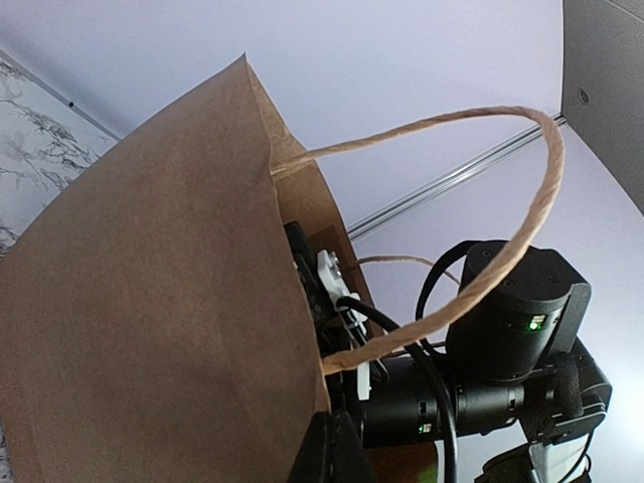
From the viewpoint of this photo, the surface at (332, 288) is 0.154 m away.
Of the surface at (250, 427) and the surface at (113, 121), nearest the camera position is the surface at (250, 427).
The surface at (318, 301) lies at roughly 0.155 m from the camera.
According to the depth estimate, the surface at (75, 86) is 0.424 m from the camera.
